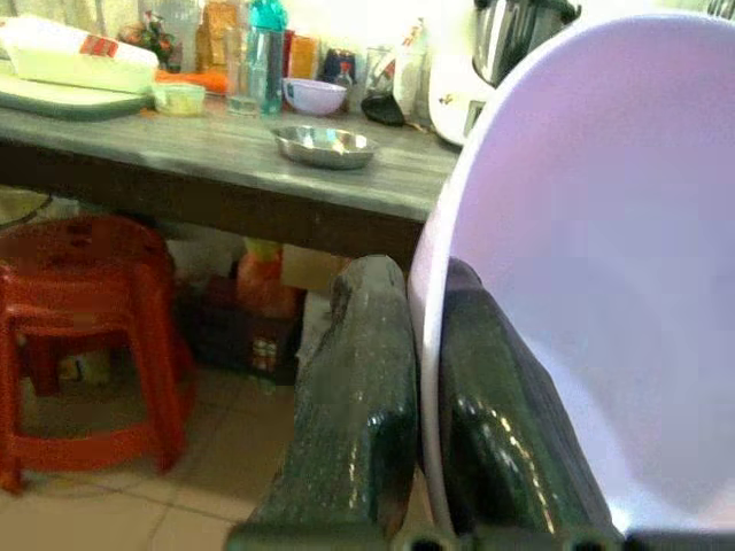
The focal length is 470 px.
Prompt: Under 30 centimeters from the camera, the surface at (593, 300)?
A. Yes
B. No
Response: A

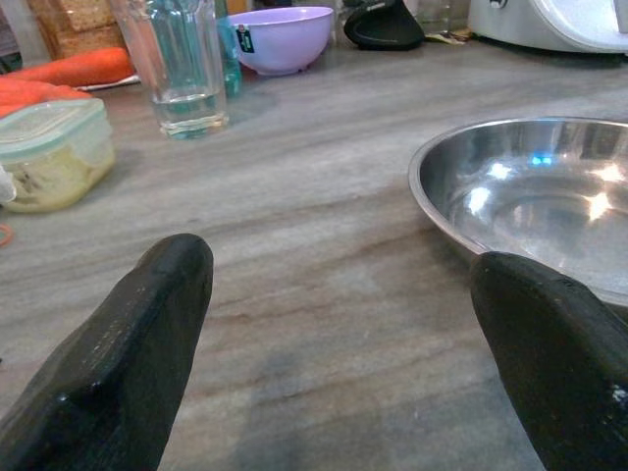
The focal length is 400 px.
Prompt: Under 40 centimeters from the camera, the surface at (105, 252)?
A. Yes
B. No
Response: A

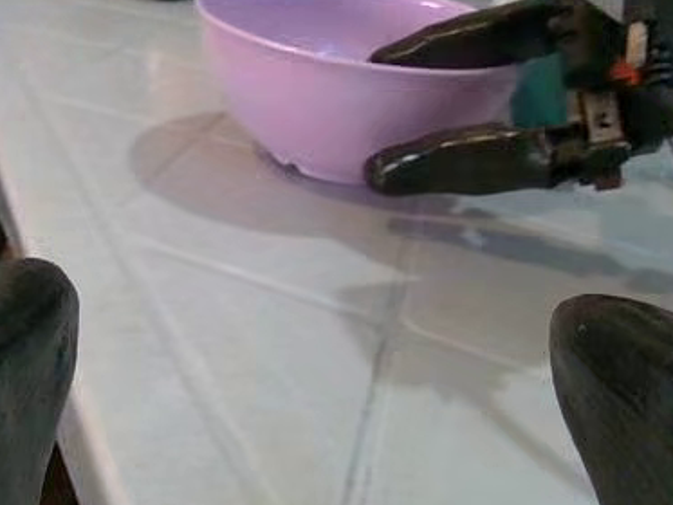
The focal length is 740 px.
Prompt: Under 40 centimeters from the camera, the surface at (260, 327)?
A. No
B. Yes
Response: B

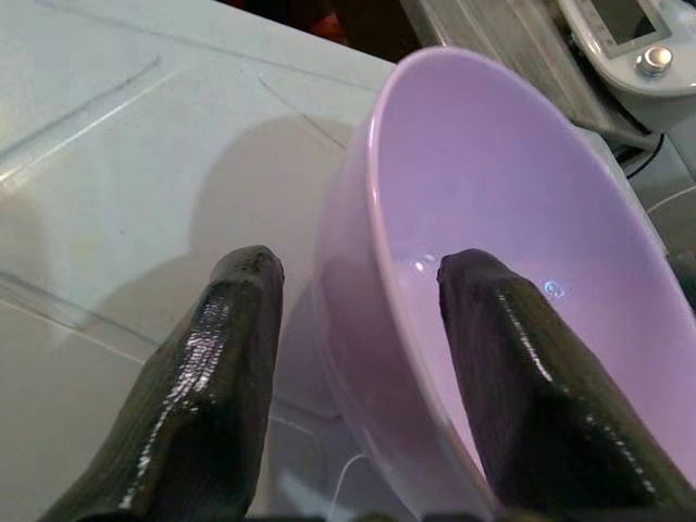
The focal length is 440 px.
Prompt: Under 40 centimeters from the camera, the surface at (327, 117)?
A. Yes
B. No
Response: A

